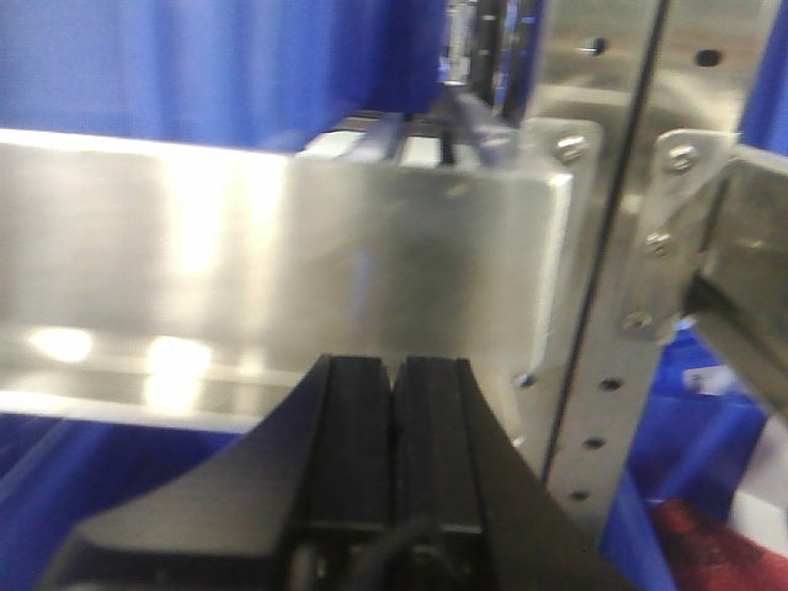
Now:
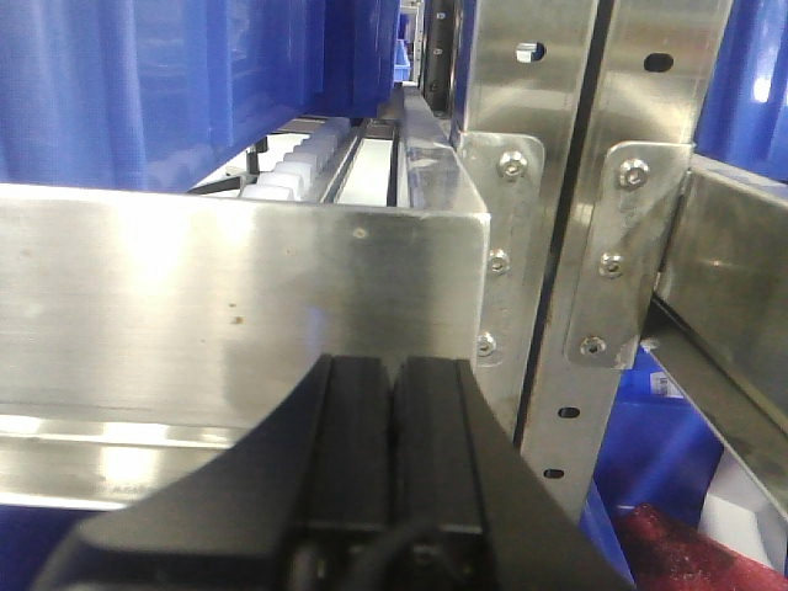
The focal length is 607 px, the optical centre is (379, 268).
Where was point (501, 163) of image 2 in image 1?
[560, 147]
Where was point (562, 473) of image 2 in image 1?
[601, 444]
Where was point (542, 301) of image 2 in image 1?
[591, 277]
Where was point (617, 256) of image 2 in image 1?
[663, 236]
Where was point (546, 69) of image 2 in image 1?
[604, 63]
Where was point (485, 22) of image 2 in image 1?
[553, 19]
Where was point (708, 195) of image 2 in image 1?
[750, 179]
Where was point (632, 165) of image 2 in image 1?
[680, 151]
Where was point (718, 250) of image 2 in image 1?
[759, 229]
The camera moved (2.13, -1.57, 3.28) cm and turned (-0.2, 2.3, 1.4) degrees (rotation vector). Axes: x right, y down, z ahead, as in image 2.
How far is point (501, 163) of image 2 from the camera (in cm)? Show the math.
Same point in image 1: (560, 147)
Lens distortion: small
Without the rotation = (560, 147) rotated by (0.2, -2.3, -1.4) degrees = (531, 142)
Shift in x = 531 - 501 = 30 px
Pixels from centre = 531 - 379 = 152 px
Depth = (focal length * move right - pixels from centre * move ahead) / shift = (607 * 2.13 - 152 * 3.28) / 30 = (1292.91 - 498.56) / 30 = 794.35 / 30 = 26.5 cm
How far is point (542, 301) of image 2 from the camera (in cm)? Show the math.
Same point in image 1: (591, 277)
Lens distortion: small
Without the rotation = (591, 277) rotated by (0.2, -2.3, -1.4) degrees = (564, 270)
Shift in y = 270 - 301 = -31 px
Pixels from centre = 270 - 268 = 2 px
Depth = (focal length * move down - pixels from centre * move ahead) / shift = (607 * (-1.57) - 2 * 3.28) / (-31) = (-952.99 - 6.56) / (-31) = -959.55 / (-31) = 31.0 cm
